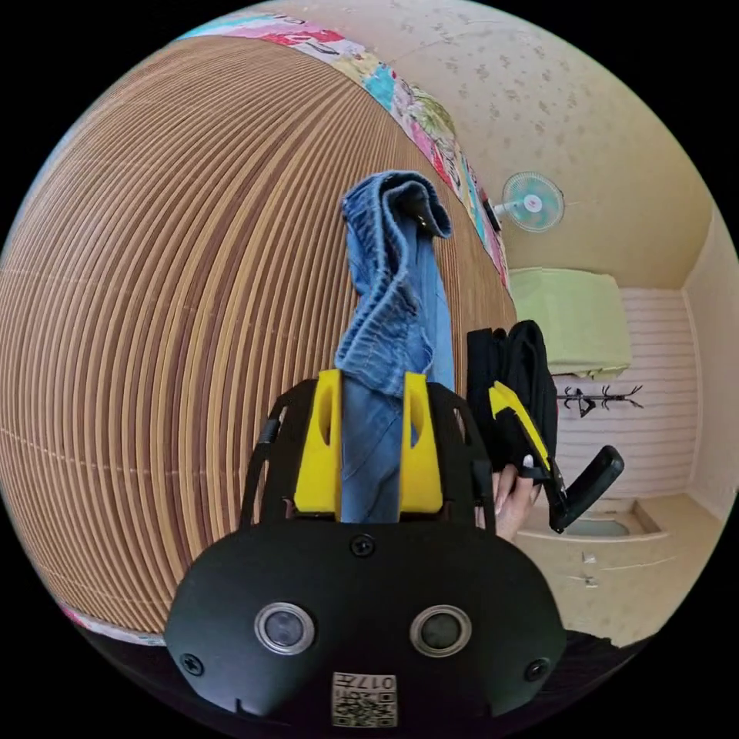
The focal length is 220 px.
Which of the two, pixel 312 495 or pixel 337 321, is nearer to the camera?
pixel 312 495

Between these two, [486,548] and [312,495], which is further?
[312,495]

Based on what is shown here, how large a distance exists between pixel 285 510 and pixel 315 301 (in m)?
0.131

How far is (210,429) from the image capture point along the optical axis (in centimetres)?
9.6

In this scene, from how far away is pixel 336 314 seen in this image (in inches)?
6.30

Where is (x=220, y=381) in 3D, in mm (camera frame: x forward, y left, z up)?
(101, 81, -3)

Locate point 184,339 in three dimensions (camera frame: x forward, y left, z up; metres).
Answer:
(0.087, 0.097, 0.019)

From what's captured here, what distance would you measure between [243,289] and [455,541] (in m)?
0.151

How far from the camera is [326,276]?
0.503ft

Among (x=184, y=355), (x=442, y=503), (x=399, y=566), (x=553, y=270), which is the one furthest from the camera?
(x=553, y=270)

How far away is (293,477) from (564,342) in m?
2.302

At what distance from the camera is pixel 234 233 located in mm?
102

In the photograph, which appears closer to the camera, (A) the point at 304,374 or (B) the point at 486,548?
(B) the point at 486,548

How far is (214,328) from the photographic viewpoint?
99 mm

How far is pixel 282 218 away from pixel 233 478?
0.174 m

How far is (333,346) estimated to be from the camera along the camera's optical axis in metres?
0.158

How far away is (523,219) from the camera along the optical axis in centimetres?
89.9

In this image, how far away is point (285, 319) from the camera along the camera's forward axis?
0.428 feet

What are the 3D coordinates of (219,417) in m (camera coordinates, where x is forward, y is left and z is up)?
(0.100, 0.082, -0.022)

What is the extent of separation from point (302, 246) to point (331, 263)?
0.028 metres

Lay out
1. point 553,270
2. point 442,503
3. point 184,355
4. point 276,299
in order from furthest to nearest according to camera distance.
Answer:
point 553,270 → point 276,299 → point 184,355 → point 442,503

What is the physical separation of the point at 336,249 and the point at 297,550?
7.50 inches

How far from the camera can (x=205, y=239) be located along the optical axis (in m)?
0.090
